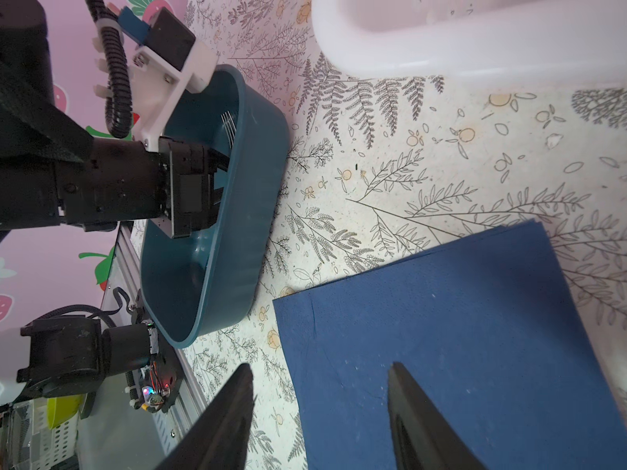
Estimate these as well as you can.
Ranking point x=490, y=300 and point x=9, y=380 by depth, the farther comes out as point x=9, y=380.
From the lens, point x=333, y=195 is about 0.22 meters away.
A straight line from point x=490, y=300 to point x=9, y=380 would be 0.45 meters long.
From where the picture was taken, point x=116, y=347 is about 0.38 meters away.
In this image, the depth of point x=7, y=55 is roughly 0.11 meters.
